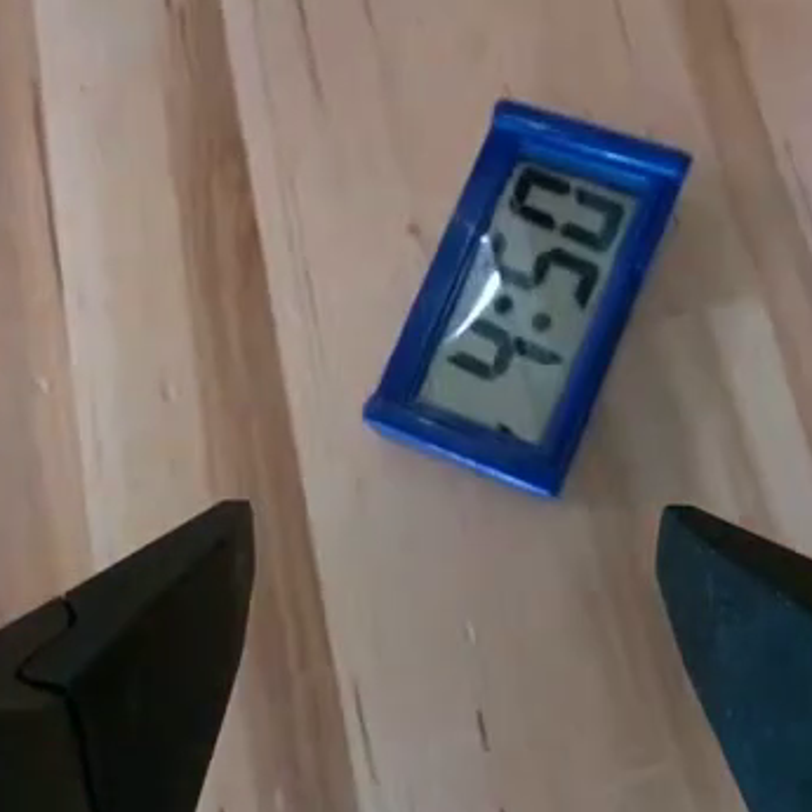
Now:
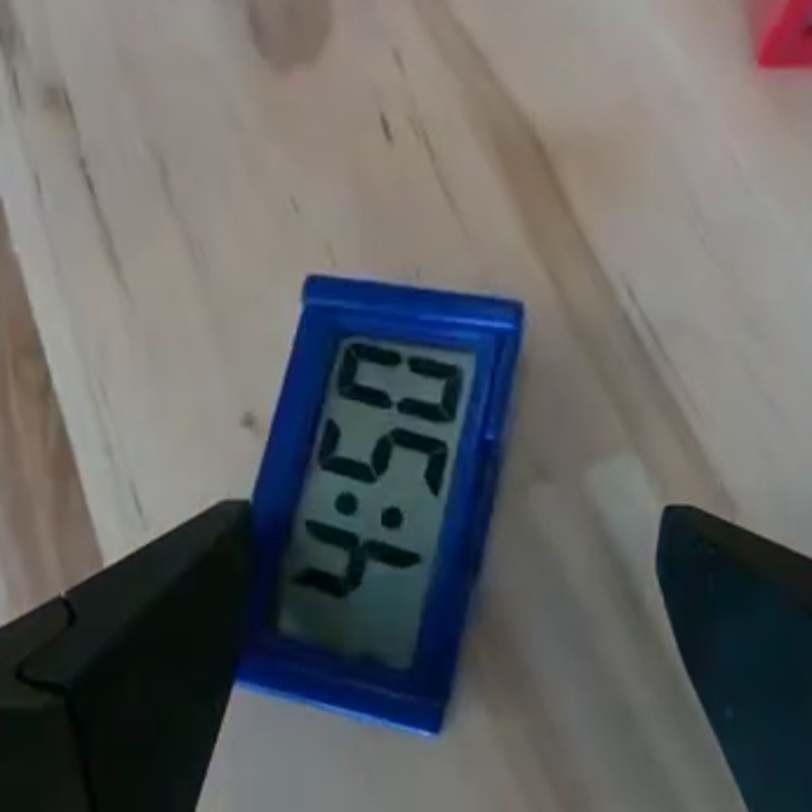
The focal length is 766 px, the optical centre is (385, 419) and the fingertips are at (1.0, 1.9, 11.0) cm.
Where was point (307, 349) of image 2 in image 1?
[487, 165]
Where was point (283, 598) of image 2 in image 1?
[435, 374]
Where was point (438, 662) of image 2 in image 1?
[563, 444]
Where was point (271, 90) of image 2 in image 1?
out of view
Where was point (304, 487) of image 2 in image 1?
[464, 288]
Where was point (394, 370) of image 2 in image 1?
[562, 198]
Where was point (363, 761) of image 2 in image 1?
[481, 518]
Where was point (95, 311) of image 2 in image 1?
[292, 119]
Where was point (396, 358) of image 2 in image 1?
[565, 188]
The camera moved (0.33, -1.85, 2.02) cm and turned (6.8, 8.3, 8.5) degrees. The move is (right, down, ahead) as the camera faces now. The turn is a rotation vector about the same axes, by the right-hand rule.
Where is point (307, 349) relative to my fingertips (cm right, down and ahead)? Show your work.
In image 1: (487, 165)
Lens distortion: small
With the camera's turn undone = (487, 165) rotated by (-6.8, -8.3, -8.5) degrees = (344, 260)
Shift in y = 260 − 349 = -89 px
Pixels from centre = 260 − 419 = -159 px
Depth = (focal length × move down − pixels from centre × move ahead) ÷ shift = (766 × (-1.85) − (-159) × 2.02) ÷ (-89) = (-1417.1 − (-321.18)) ÷ (-89) = -1095.92 ÷ (-89) = 12.3 cm
Right of the camera = (x − centre x) × depth ÷ focal length = (307 − 385) × 12.3 ÷ 766 = -1.3 cm
Down from the camera = (y − centre y) × depth ÷ focal length = (349 − 419) × 12.3 ÷ 766 = -1.1 cm
From the fingertips = (right, down, depth) − fingertips = (-1.3, -1.1, 12.3) − (1.0, 1.9, 11.0) = (-2.3, -3.0, 1.3) cm
Between the fingers? no
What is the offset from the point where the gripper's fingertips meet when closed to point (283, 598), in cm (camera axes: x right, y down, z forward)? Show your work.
In image 1: (435, 374)
Lens distortion: small
With the camera's turn undone = (435, 374) rotated by (-6.8, -8.3, -8.5) degrees = (324, 466)
Shift in y = 466 − 598 = -132 px
Pixels from centre = 466 − 419 = 47 px
Depth = (focal length × move down − pixels from centre × move ahead) ÷ shift = (766 × (-1.85) − 47 × 2.02) ÷ (-132) = (-1417.1 − 94.94) ÷ (-132) = -1512.04 ÷ (-132) = 11.5 cm
Right of the camera = (x − centre x) × depth ÷ focal length = (283 − 385) × 11.5 ÷ 766 = -1.5 cm
Down from the camera = (y − centre y) × depth ÷ focal length = (598 − 419) × 11.5 ÷ 766 = 2.7 cm
From the fingertips = (right, down, depth) − fingertips = (-1.5, 2.7, 11.5) − (1.0, 1.9, 11.0) = (-2.5, 0.8, 0.5) cm
Between the fingers? maybe
